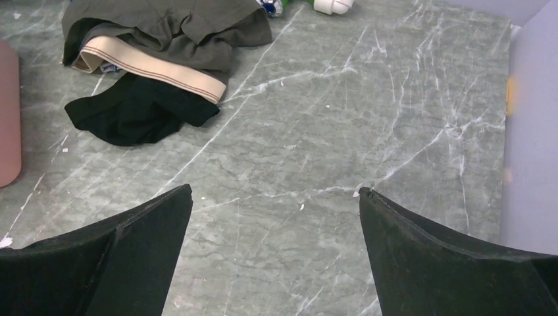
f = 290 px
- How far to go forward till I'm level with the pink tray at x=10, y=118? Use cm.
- 19.4 centimetres
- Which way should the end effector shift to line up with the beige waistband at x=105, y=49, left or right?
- Left
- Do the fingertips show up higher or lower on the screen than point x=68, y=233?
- Higher
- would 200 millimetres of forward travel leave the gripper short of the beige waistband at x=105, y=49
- Yes
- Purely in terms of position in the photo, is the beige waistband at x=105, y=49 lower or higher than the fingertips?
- Higher
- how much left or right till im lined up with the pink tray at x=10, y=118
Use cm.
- Left 35.4 centimetres
